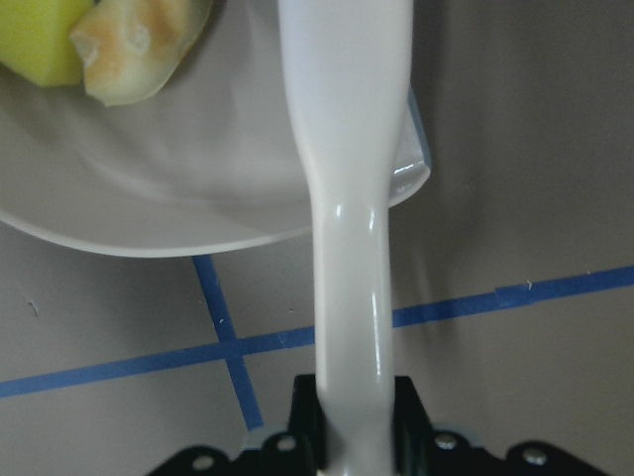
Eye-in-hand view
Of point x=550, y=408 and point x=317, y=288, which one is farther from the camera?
Point x=550, y=408
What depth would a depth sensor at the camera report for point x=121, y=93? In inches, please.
7.6 in
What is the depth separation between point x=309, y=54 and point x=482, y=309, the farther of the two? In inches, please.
4.0 in
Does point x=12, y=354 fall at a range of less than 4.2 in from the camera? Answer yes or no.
No
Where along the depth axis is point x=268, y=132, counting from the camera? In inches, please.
7.7 in
